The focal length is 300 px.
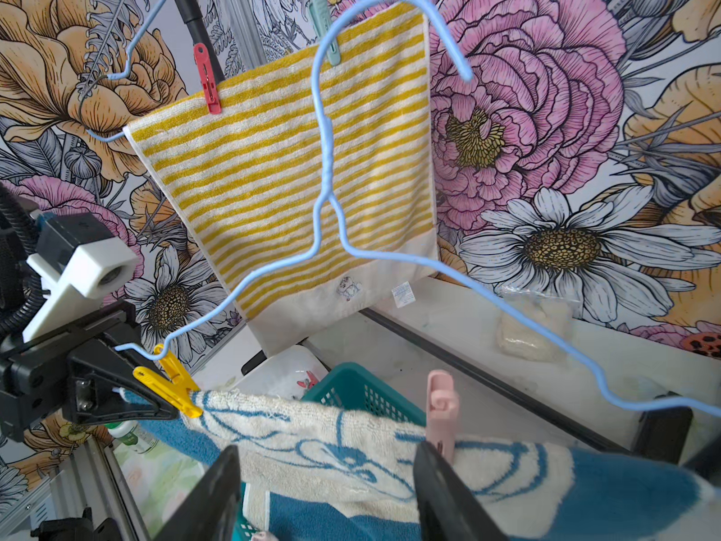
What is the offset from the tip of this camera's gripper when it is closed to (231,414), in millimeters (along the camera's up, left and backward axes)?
(-38, 78, -102)

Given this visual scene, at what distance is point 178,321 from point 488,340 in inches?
26.54

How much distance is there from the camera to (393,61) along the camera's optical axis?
36.8 cm

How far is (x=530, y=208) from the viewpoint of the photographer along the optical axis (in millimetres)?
551

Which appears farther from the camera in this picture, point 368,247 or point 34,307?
point 368,247

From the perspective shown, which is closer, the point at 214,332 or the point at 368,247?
the point at 368,247

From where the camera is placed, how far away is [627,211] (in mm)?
477

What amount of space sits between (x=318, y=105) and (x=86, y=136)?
454 mm

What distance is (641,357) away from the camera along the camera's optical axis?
52.8 cm

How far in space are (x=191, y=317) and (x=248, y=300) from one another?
373 mm

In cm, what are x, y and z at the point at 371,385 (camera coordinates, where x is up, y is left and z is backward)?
(-16.3, -1.5, -45.6)

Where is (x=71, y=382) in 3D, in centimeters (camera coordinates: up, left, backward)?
(-7.5, 20.9, -19.3)

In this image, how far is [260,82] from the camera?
1.028ft

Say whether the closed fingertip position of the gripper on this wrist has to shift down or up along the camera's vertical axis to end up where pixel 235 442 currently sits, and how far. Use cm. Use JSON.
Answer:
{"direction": "down", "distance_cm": 6.0}

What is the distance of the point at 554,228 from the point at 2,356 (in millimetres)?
679

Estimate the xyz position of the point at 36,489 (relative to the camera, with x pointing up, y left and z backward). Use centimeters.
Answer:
(-40.1, 63.8, -50.9)

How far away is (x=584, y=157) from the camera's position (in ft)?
1.53

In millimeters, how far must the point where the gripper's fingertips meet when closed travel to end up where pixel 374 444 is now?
83

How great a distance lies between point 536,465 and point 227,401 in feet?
0.59

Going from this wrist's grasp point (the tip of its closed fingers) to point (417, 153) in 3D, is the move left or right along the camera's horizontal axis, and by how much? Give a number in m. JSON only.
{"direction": "right", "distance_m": 0.085}

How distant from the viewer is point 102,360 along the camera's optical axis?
19.8 cm

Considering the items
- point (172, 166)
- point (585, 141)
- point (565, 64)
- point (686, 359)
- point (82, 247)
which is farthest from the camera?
point (686, 359)

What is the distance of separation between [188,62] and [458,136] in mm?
540

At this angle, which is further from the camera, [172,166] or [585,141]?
[585,141]

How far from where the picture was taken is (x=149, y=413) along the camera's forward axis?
208 mm

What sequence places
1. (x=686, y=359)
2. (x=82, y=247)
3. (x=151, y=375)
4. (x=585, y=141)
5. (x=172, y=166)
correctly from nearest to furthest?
1. (x=82, y=247)
2. (x=151, y=375)
3. (x=172, y=166)
4. (x=585, y=141)
5. (x=686, y=359)

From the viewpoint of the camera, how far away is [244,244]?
0.39 meters
